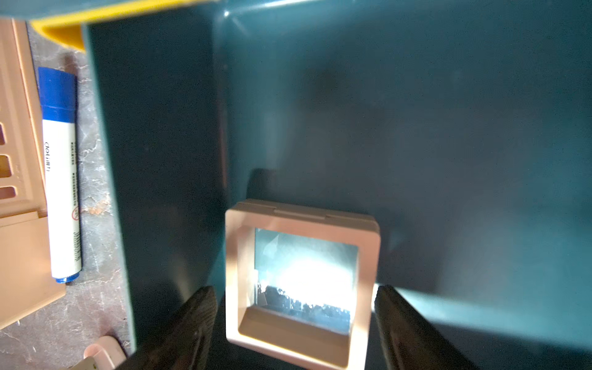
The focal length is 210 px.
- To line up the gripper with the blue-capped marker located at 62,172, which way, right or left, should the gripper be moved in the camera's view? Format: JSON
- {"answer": "left"}
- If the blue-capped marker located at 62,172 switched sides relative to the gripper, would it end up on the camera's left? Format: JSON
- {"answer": "no"}
